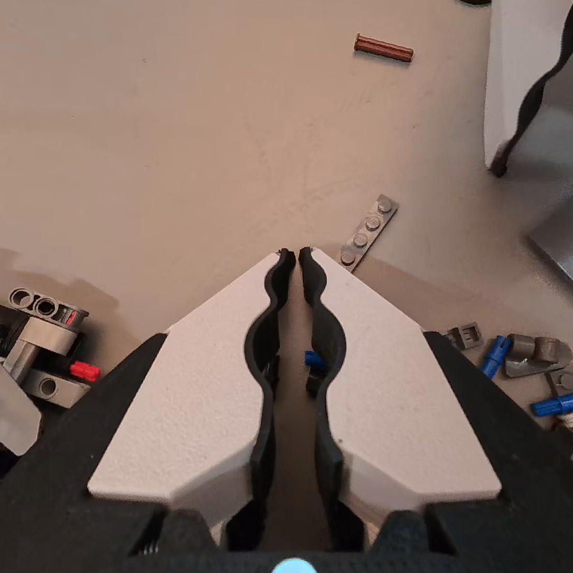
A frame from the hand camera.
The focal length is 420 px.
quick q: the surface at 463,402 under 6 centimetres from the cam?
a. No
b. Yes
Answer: a
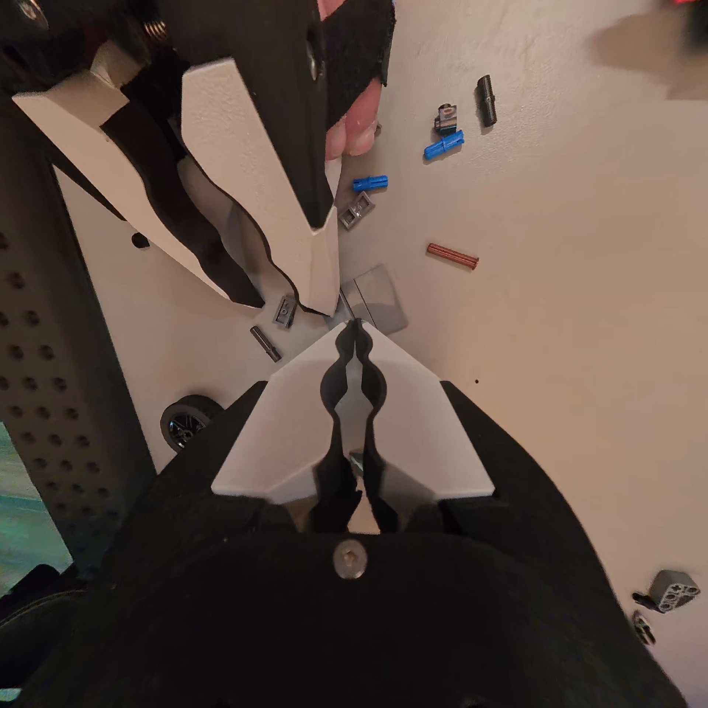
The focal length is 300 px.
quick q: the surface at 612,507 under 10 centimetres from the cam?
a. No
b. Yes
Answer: a
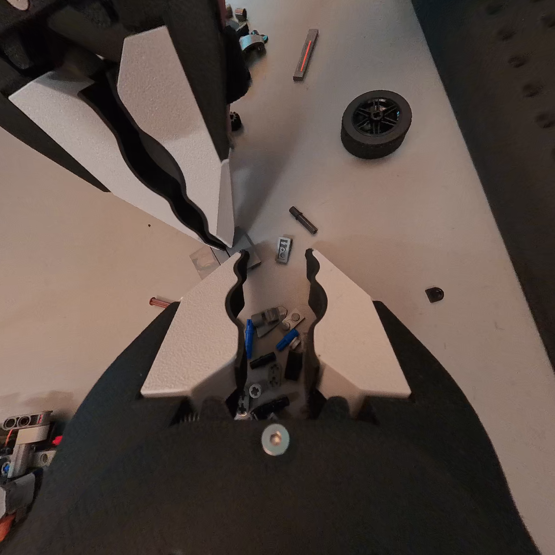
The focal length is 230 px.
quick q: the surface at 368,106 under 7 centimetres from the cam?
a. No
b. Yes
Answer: a
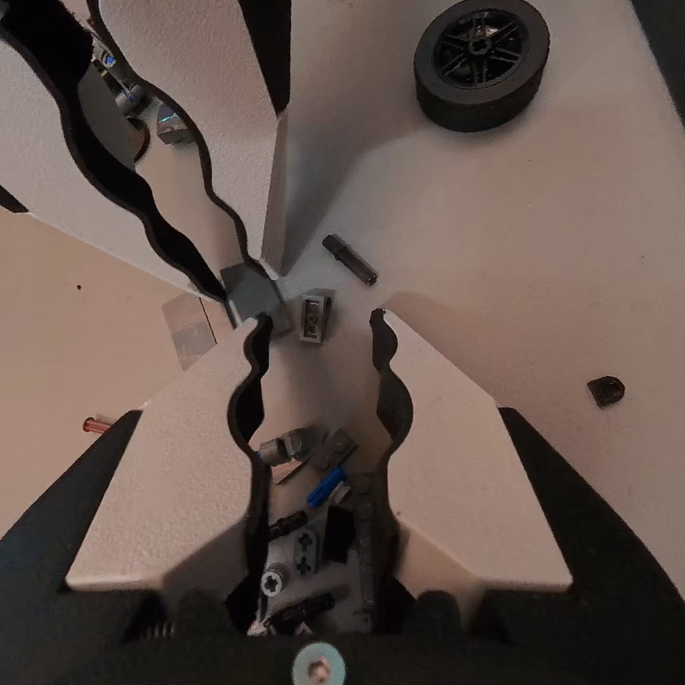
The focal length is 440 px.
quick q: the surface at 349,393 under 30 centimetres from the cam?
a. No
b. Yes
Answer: b
